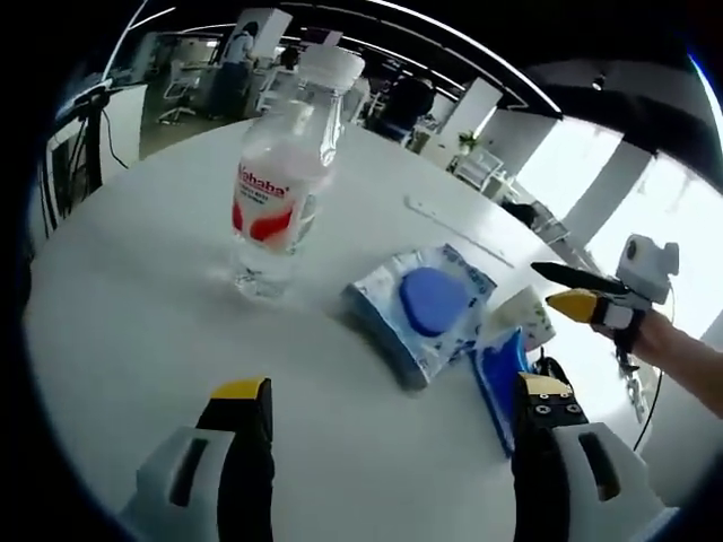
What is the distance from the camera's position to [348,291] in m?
0.19

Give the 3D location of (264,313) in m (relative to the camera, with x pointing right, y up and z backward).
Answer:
(-0.092, -0.027, -0.166)

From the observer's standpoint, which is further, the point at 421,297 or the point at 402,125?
the point at 402,125

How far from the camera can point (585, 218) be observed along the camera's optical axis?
2152mm

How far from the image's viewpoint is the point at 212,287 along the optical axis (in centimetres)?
15.5

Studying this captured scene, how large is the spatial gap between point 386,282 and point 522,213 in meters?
2.62

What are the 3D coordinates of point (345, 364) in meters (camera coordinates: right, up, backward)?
(-0.030, -0.065, -0.171)

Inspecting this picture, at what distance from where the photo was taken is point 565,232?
5.181 feet

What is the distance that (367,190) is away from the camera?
0.41 metres

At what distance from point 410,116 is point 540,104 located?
11.689 feet

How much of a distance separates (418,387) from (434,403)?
20 millimetres

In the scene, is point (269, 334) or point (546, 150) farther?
point (546, 150)

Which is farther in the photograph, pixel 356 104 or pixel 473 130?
pixel 473 130

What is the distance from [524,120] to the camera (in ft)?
12.08

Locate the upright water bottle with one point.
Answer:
(277, 180)

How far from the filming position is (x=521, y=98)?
136.30 inches

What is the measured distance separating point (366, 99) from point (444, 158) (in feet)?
4.44

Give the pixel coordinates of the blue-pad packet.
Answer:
(425,312)

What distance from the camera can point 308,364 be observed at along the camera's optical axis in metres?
0.16
